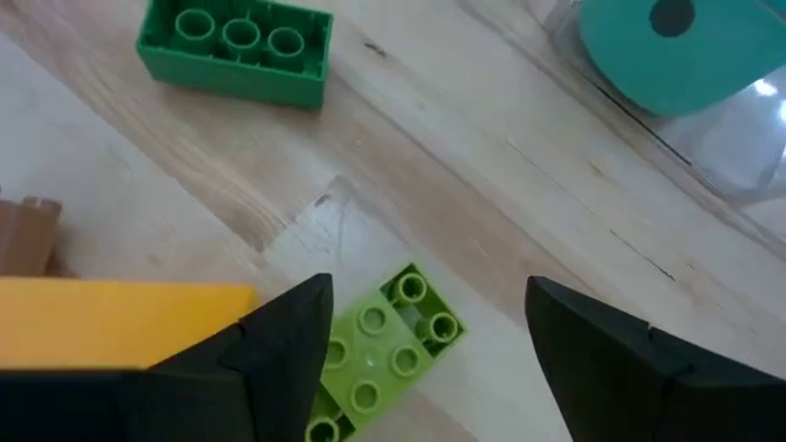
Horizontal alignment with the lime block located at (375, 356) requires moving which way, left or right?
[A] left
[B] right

[A] left

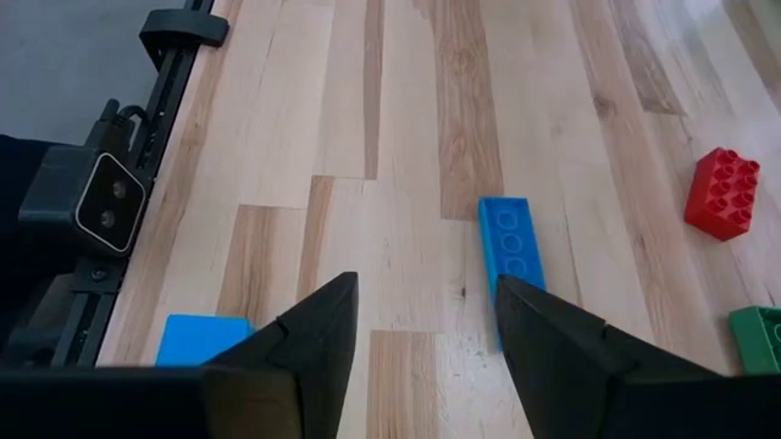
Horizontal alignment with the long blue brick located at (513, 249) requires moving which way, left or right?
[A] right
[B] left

[A] right

